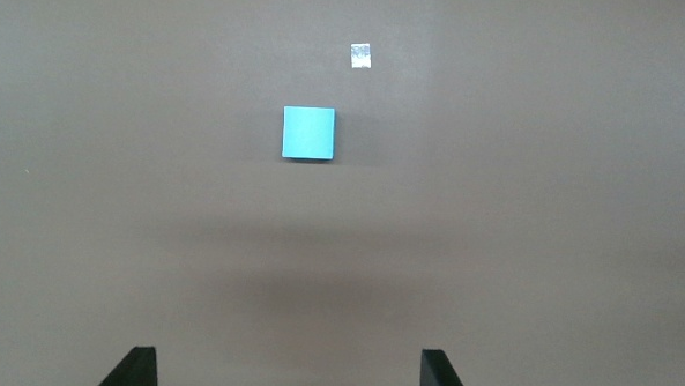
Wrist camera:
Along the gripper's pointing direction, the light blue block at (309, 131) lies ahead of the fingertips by 39.1 cm.
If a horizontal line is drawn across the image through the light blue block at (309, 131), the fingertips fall below it.
